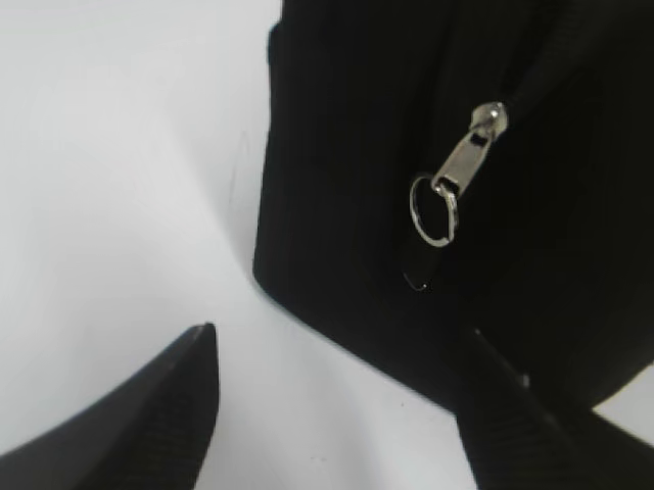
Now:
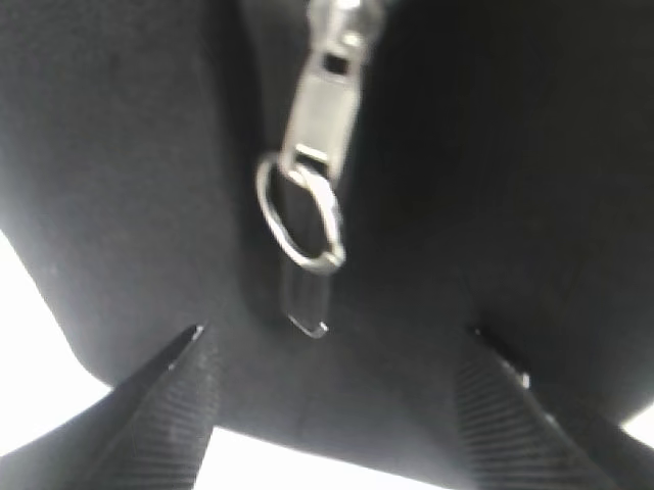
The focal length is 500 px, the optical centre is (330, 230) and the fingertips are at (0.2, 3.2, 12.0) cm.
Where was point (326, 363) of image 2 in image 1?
[412, 317]
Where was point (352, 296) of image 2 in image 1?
[441, 277]
